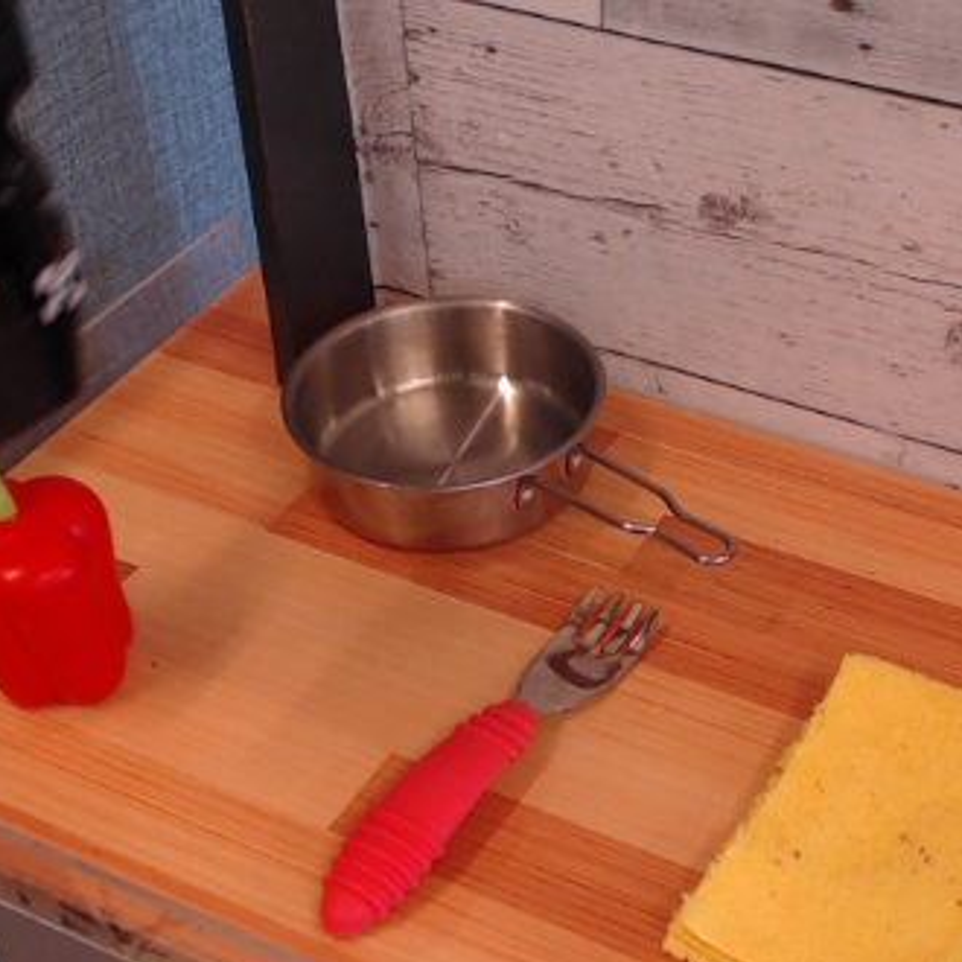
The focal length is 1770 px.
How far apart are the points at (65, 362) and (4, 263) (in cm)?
3.8
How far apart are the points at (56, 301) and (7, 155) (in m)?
0.030
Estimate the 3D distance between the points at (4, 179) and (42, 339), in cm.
4.9
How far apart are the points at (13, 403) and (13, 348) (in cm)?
1.3
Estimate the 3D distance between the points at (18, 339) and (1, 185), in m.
0.046
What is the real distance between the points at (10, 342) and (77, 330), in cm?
1.4
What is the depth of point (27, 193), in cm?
34.9
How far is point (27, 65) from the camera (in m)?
0.382
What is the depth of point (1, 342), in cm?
37.3
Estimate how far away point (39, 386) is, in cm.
39.8
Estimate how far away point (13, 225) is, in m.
0.357
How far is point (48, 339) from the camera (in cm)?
39.5
